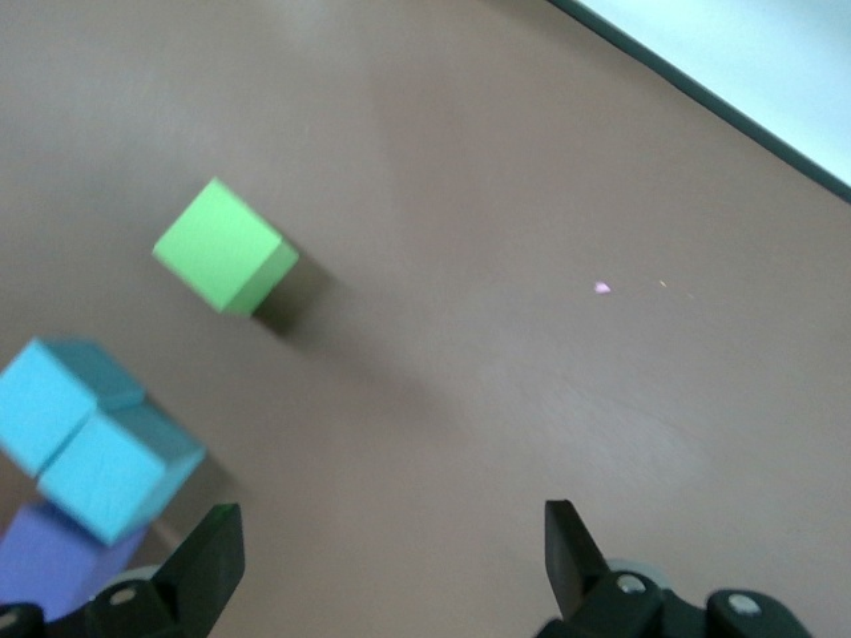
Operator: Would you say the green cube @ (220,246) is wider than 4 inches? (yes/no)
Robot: no
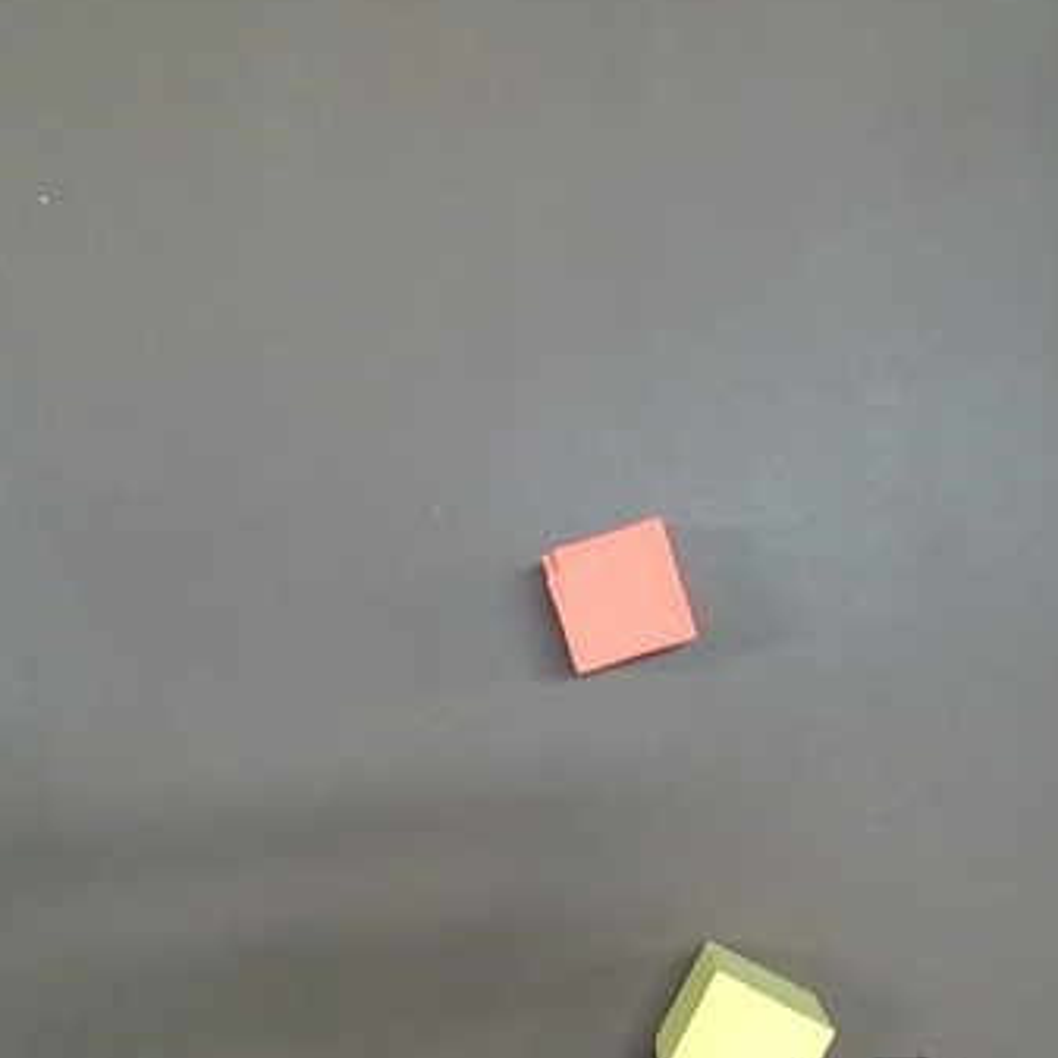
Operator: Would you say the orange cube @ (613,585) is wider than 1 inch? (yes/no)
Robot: yes
